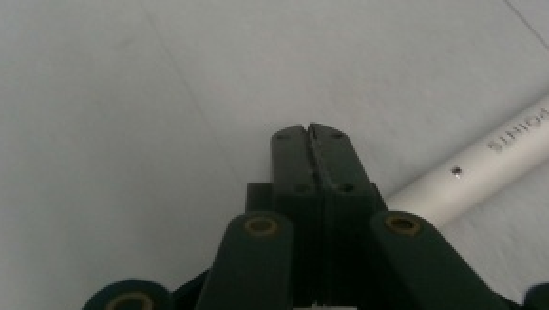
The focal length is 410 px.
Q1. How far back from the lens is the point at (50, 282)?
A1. From the lens, the point at (50, 282) is about 117 mm away.

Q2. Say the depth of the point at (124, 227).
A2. From the viewpoint of this photo, the point at (124, 227) is 117 mm away.

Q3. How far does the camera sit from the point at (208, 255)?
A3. The camera is separated from the point at (208, 255) by 113 mm.

